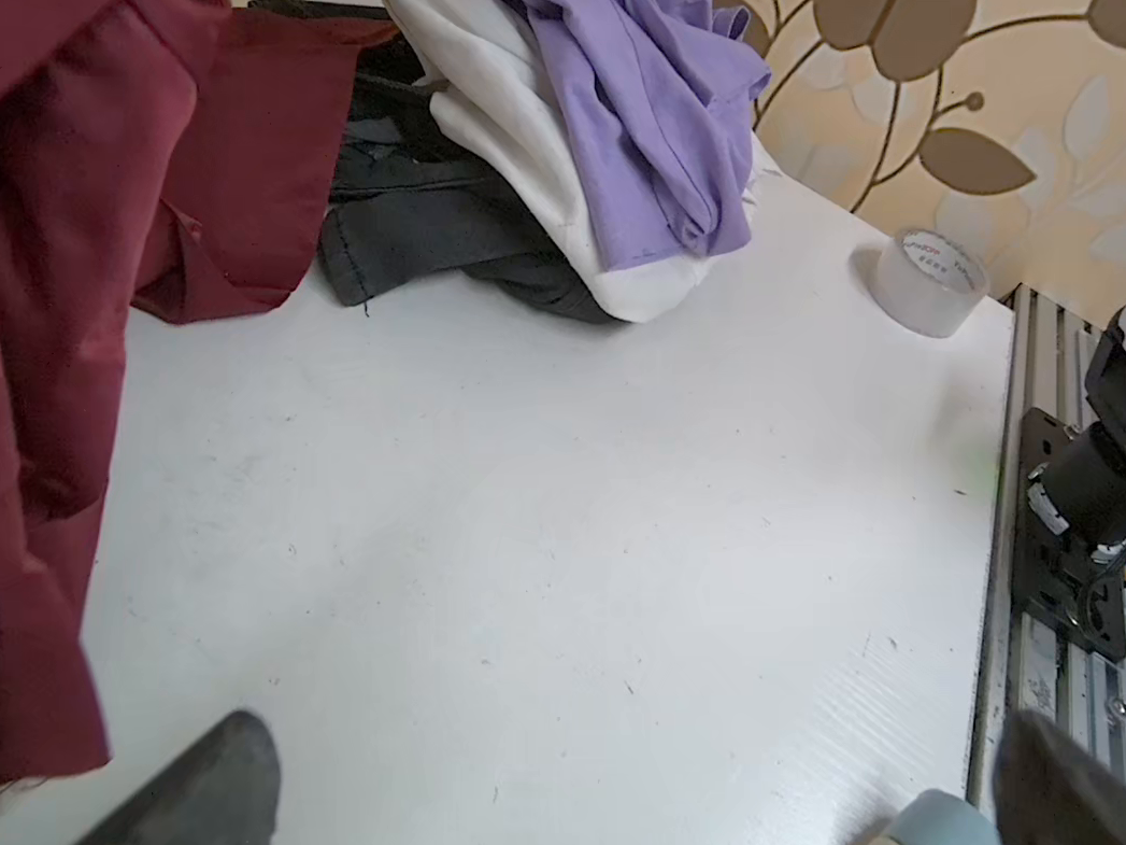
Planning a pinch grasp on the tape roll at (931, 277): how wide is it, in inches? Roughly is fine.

Somewhere near 3 in.

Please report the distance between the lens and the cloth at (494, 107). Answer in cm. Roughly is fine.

That's 42 cm.

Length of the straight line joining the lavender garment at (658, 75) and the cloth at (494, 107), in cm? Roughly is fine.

Looks like 10 cm.

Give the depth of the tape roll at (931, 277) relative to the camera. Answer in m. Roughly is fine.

The depth is 0.59 m.

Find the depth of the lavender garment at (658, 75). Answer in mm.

Maybe 434 mm.

